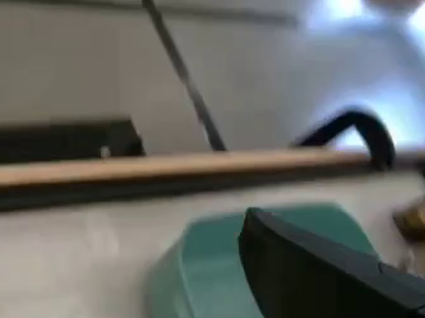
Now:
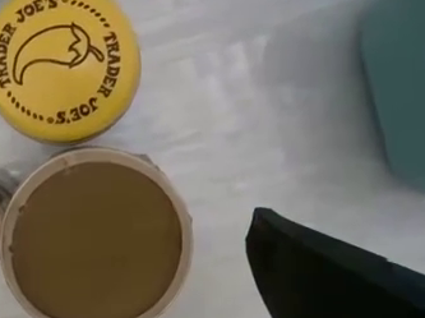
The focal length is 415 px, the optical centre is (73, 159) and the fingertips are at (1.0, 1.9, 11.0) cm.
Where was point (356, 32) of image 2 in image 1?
[146, 284]
